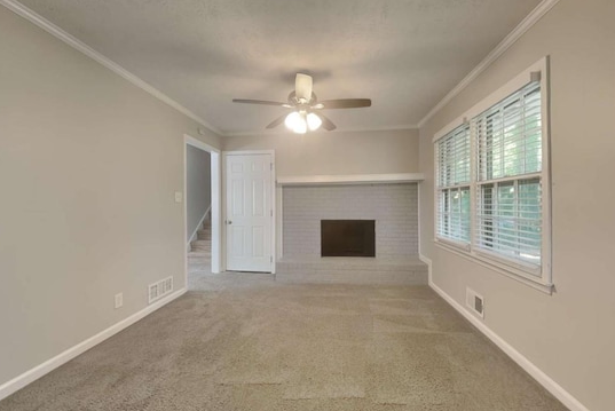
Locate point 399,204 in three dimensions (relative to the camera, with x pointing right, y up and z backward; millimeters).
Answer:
(1497, 18, -4549)

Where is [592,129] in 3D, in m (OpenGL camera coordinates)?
(1.50, 0.40, -1.47)

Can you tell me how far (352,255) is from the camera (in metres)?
4.70

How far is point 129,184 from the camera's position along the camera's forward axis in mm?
2719

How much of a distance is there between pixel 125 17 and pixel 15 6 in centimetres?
61

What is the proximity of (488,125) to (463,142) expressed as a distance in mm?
525

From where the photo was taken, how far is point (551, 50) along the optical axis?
1729mm

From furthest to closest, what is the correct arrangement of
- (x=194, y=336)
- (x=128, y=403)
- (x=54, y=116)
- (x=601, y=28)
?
1. (x=194, y=336)
2. (x=54, y=116)
3. (x=128, y=403)
4. (x=601, y=28)

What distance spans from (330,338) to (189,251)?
173 inches

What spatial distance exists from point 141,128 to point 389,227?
12.1 ft

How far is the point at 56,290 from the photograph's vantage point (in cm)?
201

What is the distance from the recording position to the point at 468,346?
2.30m

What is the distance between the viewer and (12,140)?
1.73 metres

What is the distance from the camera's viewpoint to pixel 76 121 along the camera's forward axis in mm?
2148

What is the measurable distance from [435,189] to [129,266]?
12.2ft

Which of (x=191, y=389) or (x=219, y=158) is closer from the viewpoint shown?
(x=191, y=389)

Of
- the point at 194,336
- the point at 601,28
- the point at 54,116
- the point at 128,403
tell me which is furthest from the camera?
the point at 194,336

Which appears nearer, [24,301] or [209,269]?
[24,301]

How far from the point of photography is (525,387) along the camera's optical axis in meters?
1.80

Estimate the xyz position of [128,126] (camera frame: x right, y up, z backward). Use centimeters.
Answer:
(-175, 77, -270)

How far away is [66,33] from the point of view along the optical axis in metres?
2.02

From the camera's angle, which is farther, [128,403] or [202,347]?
[202,347]

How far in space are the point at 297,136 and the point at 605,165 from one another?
380cm
